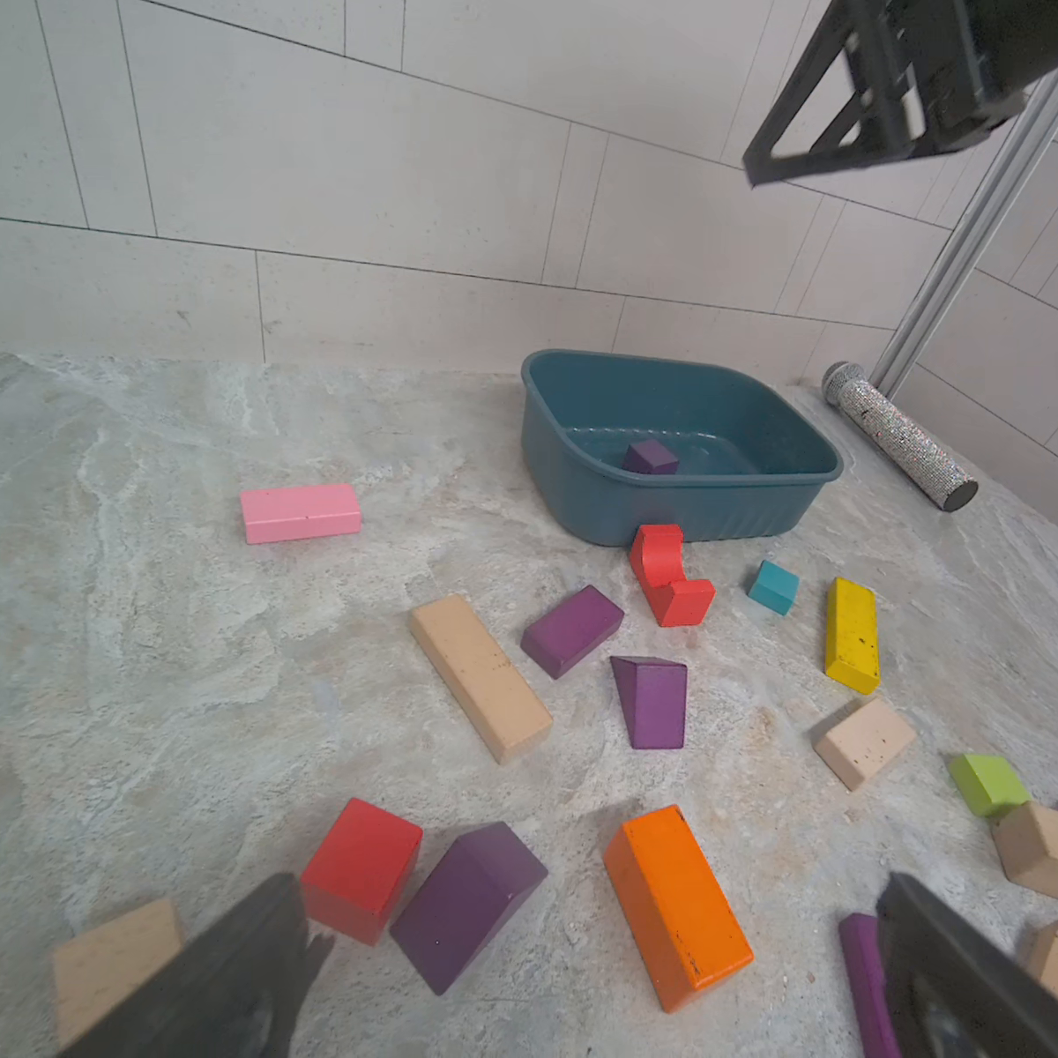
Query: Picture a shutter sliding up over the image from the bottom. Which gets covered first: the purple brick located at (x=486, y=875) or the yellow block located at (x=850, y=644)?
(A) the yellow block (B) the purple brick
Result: B
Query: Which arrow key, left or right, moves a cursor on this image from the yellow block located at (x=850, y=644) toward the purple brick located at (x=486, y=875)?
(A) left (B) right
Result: A
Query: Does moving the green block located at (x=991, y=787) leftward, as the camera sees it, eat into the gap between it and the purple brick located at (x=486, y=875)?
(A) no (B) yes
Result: B
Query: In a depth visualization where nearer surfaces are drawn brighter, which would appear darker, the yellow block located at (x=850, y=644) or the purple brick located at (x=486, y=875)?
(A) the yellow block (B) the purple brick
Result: A
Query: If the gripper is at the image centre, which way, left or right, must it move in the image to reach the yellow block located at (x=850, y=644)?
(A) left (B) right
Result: B
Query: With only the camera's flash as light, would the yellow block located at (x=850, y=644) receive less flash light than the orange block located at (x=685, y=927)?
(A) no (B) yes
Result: B
